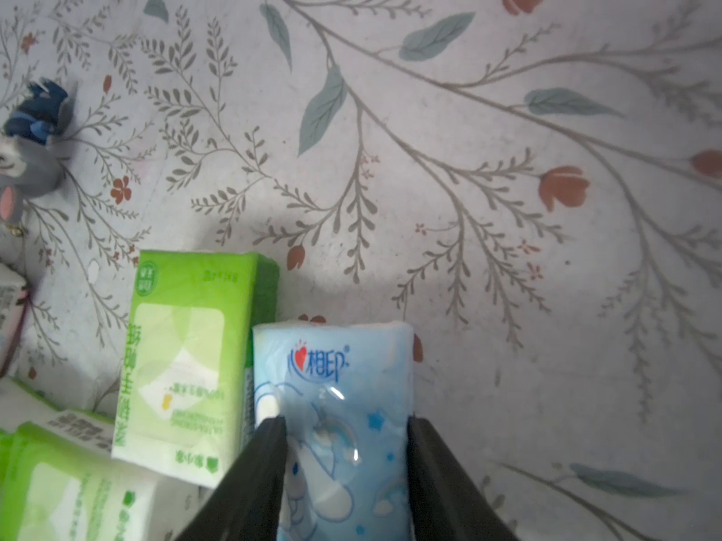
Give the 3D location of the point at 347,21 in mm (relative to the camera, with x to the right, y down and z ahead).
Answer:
(-7, -106, 136)

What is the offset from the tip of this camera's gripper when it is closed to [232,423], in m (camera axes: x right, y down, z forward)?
(-0.038, -0.001, 0.003)

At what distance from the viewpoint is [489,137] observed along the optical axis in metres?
0.117

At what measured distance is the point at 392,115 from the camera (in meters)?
0.126

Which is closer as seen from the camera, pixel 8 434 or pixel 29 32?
pixel 8 434

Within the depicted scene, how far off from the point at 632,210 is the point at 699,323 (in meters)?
0.036

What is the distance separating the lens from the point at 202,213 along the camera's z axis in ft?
0.462

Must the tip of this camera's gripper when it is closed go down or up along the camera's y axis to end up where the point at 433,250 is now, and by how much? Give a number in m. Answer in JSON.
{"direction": "up", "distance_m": 0.056}

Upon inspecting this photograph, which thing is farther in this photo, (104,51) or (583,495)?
(104,51)

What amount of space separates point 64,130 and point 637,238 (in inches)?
11.08

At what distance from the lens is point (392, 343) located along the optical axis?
3.53 inches

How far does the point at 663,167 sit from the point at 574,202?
2.8 cm

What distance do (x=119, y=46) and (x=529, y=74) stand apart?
0.216 metres

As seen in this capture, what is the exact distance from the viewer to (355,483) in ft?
0.281

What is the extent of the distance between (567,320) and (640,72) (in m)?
0.084

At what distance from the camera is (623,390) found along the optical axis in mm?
100

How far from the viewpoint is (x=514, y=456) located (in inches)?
4.11

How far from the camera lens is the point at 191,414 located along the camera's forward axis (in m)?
0.102

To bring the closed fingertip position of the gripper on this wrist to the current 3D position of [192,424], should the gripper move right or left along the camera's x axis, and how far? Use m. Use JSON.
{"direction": "left", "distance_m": 0.053}

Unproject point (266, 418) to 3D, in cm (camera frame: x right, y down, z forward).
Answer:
(-2.9, 4.3, 9.3)

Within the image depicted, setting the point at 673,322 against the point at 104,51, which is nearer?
the point at 673,322

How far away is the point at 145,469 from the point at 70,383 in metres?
0.082

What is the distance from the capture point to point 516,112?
116 millimetres

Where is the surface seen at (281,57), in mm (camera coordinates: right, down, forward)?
(-38, -95, 141)

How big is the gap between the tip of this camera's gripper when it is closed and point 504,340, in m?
0.062
